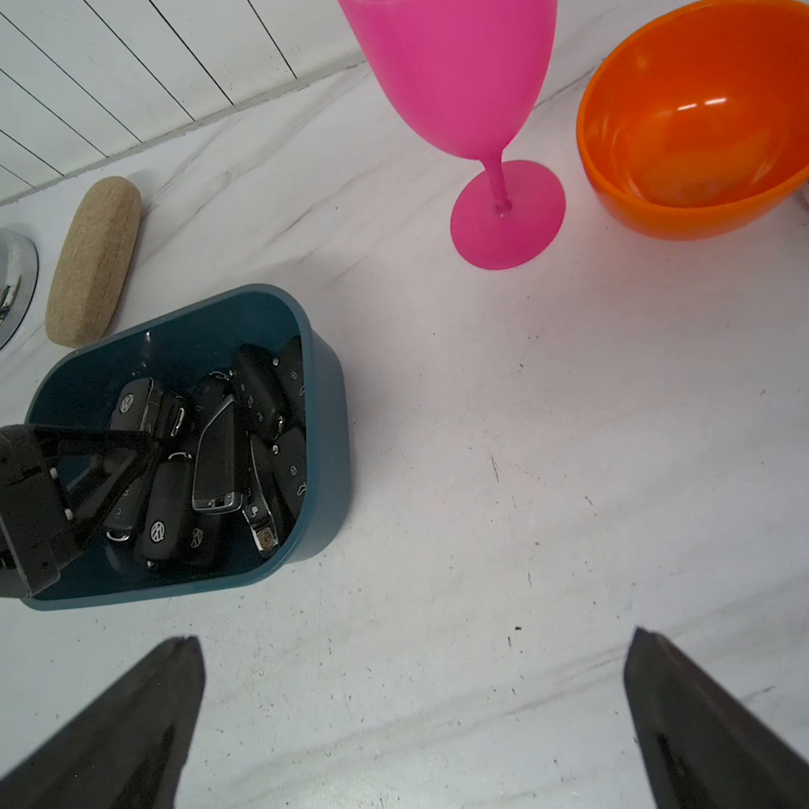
> Which way should I jog the tool to line it up with the black car key at pixel (259, 392), left or right?
left
> If the hand keeps moving straight where it points, how far until the fingertips are level with the black car key at pixel (259, 392)? Give it in cm.
21.4
